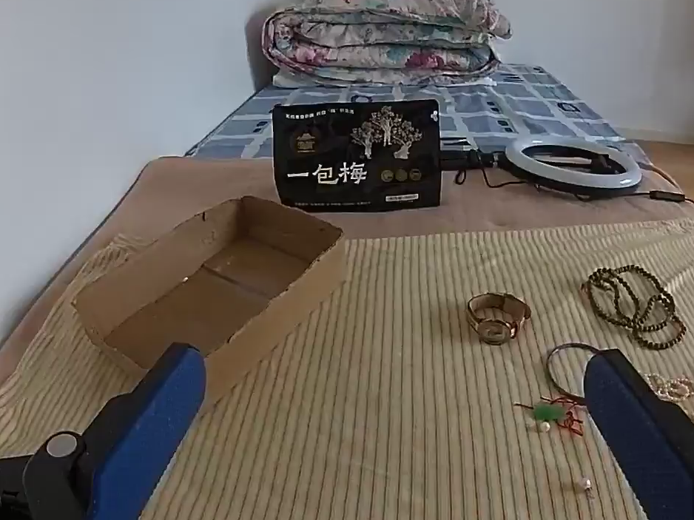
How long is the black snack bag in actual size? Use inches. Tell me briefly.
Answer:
Somewhere around 9.2 inches.
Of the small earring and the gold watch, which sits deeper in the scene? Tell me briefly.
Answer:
My answer is the gold watch.
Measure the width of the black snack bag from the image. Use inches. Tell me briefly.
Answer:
It's about 6.1 inches across.
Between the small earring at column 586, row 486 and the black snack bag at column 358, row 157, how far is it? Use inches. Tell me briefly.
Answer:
About 19.4 inches, straight-line.
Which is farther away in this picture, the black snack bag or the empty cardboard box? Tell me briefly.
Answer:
I think the black snack bag.
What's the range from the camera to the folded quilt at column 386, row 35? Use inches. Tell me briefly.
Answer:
50.2 inches from the camera.
